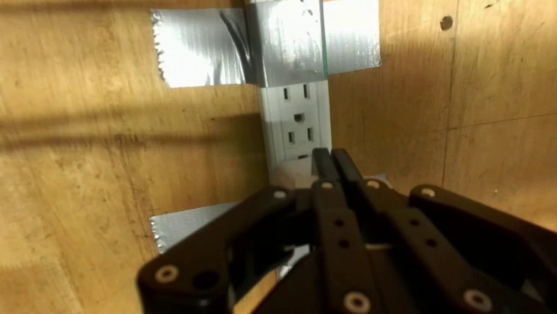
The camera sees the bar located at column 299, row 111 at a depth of 207 mm.
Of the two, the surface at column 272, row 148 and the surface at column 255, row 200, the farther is the surface at column 272, row 148.
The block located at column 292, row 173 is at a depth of 219 mm.
